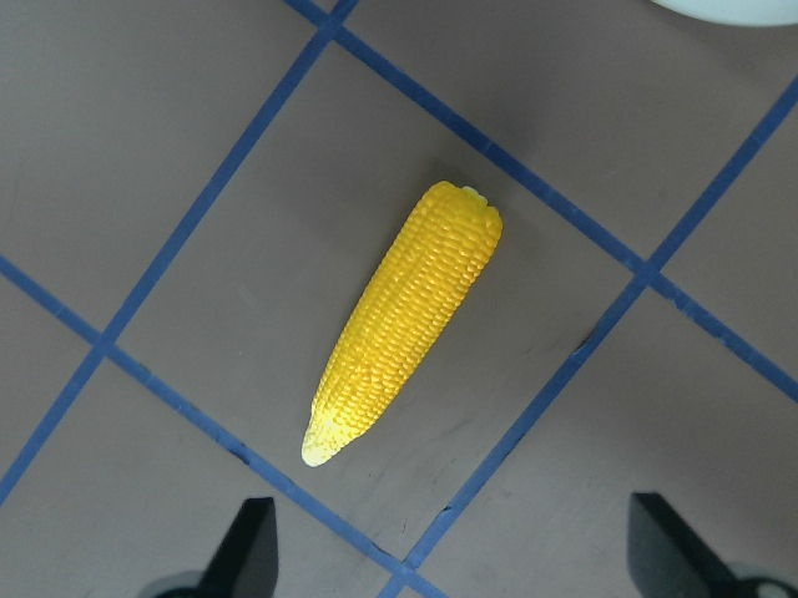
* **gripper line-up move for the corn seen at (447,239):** 0.4 in to the right, 2.9 in up
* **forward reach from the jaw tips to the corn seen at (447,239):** 6.1 in
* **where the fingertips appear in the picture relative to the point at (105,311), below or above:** below
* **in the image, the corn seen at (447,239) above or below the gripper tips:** above
